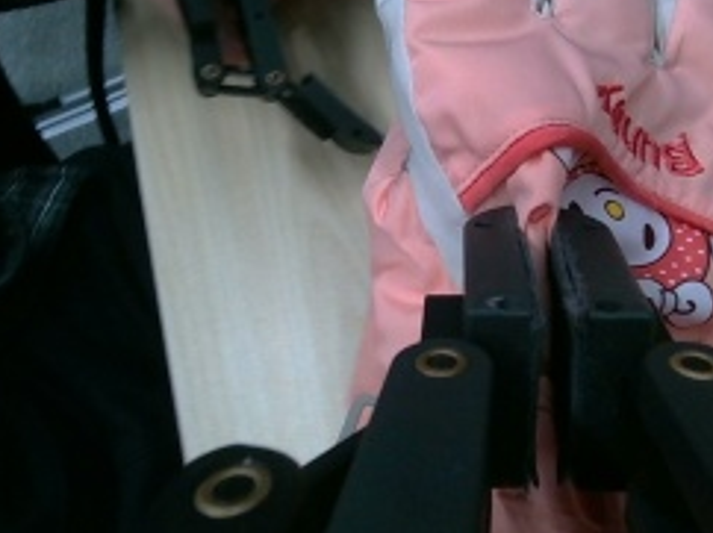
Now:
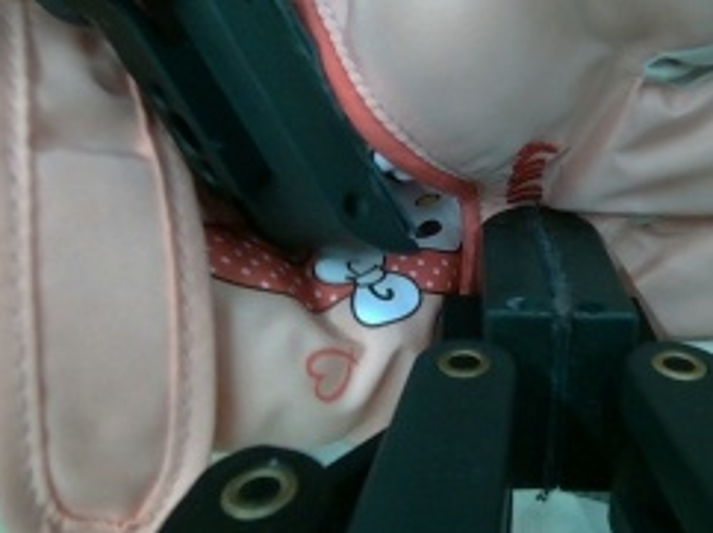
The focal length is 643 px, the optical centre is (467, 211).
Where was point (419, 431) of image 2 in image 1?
on the gripper
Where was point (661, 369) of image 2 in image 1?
on the gripper
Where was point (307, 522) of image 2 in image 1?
on the gripper
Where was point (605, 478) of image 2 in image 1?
on the gripper
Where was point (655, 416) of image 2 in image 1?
on the gripper
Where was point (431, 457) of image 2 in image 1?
on the gripper
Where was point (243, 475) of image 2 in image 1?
on the gripper
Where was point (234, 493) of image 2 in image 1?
on the gripper
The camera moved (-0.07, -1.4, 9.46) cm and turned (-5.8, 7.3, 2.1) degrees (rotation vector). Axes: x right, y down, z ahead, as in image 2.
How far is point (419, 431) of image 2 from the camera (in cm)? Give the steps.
Same point in image 1: it moves with the camera, so can't triangulate
Depth by eye ~ 5.7 cm
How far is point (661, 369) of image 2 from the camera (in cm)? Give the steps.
Same point in image 1: it moves with the camera, so can't triangulate
Depth by eye ~ 6.6 cm
